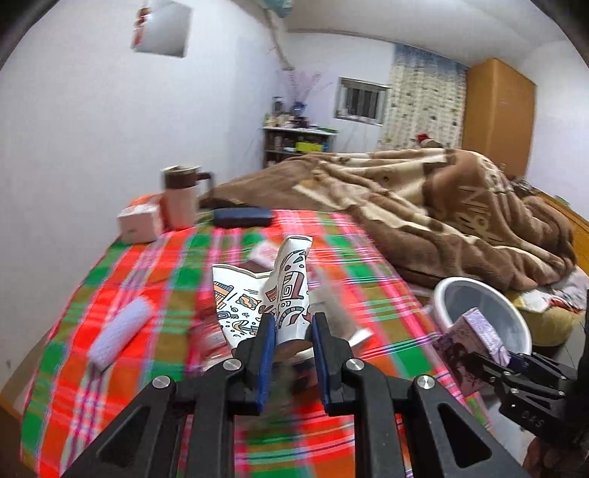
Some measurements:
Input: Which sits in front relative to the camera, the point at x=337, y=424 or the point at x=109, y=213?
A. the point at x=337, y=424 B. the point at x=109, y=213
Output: A
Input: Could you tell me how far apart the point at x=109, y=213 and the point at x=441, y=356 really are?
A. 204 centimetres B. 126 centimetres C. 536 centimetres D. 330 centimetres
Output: B
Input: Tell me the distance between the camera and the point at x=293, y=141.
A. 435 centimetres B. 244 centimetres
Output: B
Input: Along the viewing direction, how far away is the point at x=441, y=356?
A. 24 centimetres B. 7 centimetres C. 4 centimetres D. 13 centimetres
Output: A
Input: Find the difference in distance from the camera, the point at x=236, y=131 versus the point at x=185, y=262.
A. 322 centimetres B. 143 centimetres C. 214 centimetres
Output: B
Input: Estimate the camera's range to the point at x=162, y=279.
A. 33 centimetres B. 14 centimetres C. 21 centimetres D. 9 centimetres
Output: A
